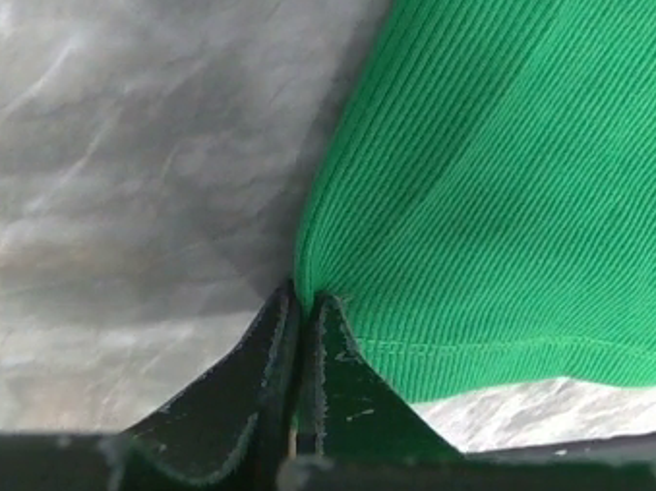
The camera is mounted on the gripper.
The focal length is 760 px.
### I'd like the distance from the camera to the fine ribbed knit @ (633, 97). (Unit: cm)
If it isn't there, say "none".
14

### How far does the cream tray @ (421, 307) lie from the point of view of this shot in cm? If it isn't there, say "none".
none

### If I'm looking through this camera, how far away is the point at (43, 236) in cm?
12

